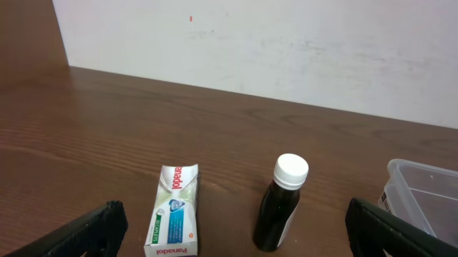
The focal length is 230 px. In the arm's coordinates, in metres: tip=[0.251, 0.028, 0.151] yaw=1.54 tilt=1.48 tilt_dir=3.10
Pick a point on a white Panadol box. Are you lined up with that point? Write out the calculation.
White Panadol box: at (172, 232)
Where the gripper would land, going straight down: below the picture
Gap right in the picture ≈ -0.040 m
Gap up in the picture ≈ 0.081 m
Picture right, in the arm's axes = (cos(yaw), sin(yaw)) = (cos(1.54), sin(1.54)) = (0.031, 1.000)
Picture up, in the arm's axes = (-sin(yaw), cos(yaw)) = (-1.000, 0.031)
Move = gap right · picture right + gap up · picture up = -0.040 · (0.031, 1.000) + 0.081 · (-1.000, 0.031) = (-0.082, -0.037) m
Goal = tip + move = (0.251, 0.028) + (-0.082, -0.037) = (0.169, -0.009) m
Length of the move = √((-0.082)² + (-0.037)²) = 0.090 m
Lined up (within 0.02 m)? 0.090 ≥ 0.02, so no
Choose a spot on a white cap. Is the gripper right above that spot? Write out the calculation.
White cap: at (291, 166)
Where the gripper would land, going straight down: below the picture
Gap right in the picture ≈ 0.064 m
Gap up in the picture ≈ 0.101 m
Picture right, in the arm's axes = (cos(yaw), sin(yaw)) = (cos(1.54), sin(1.54)) = (0.031, 1.000)
Picture up, in the arm's axes = (-sin(yaw), cos(yaw)) = (-1.000, 0.031)
Move = gap right · picture right + gap up · picture up = 0.064 · (0.031, 1.000) + 0.101 · (-1.000, 0.031) = (-0.099, 0.067) m
Goal = tip + move = (0.251, 0.028) + (-0.099, 0.067) = (0.152, 0.095) m
Length of the move = √((-0.099)² + 0.067²) = 0.120 m
Lined up (within 0.02 m)? 0.120 ≥ 0.02, so no
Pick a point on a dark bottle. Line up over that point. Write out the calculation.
Dark bottle: at (280, 200)
Where the gripper would land, going straight down: below the picture
Gap right in the picture ≈ 0.060 m
Gap up in the picture ≈ 0.090 m
Picture right, in the arm's axes = (cos(yaw), sin(yaw)) = (cos(1.54), sin(1.54)) = (0.031, 1.000)
Picture up, in the arm's axes = (-sin(yaw), cos(yaw)) = (-1.000, 0.031)
Move = gap right · picture right + gap up · picture up = 0.060 · (0.031, 1.000) + 0.090 · (-1.000, 0.031) = (-0.088, 0.063) m
Goal = tip + move = (0.251, 0.028) + (-0.088, 0.063) = (0.163, 0.091) m
Length of the move = √((-0.088)² + 0.063²) = 0.108 m
Lined up to begin with (within 0.02 m)? 0.108 ≥ 0.02, so no
